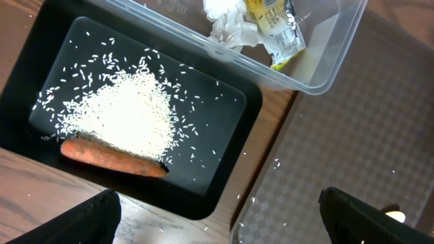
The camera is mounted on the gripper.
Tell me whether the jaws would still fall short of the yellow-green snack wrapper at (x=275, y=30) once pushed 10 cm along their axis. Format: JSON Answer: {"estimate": true}
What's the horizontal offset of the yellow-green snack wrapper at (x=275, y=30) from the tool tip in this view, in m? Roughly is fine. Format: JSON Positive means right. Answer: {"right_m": 0.07}
